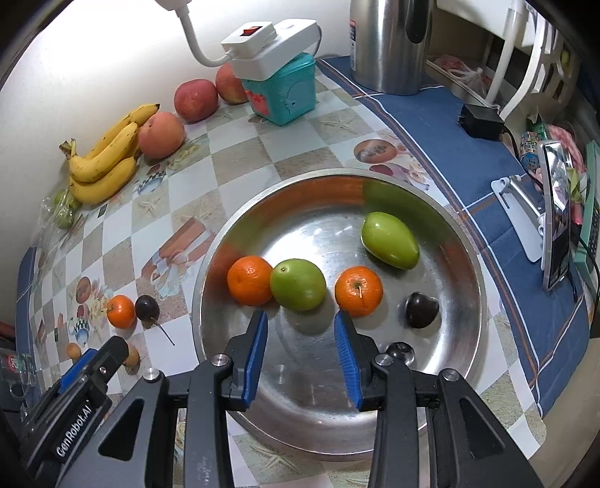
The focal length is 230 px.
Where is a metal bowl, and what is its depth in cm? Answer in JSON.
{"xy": [311, 216], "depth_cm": 20.4}
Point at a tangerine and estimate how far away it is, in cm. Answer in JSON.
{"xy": [359, 288], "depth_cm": 15.4}
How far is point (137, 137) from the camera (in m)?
0.25
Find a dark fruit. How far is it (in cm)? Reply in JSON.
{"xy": [422, 307], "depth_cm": 15.2}
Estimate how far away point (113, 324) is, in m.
0.17
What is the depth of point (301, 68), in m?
0.19
